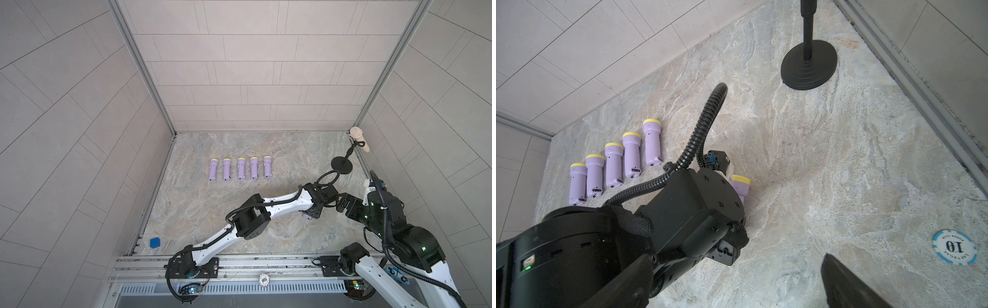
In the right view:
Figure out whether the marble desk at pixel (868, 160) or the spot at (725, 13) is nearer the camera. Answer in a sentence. Looking at the spot at (725, 13) and the marble desk at pixel (868, 160), the camera sits closer to the marble desk at pixel (868, 160).
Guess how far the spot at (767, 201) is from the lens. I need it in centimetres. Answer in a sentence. In this image, the depth of the spot at (767, 201) is roughly 33.6 cm.
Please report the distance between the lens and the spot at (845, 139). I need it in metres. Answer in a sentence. Along the camera's viewing axis, the spot at (845, 139) is 0.318 m out.
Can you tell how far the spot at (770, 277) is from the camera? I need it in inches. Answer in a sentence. The spot at (770, 277) has a depth from the camera of 11.7 in.
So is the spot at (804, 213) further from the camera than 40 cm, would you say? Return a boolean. false
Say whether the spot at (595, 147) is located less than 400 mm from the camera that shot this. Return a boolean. false
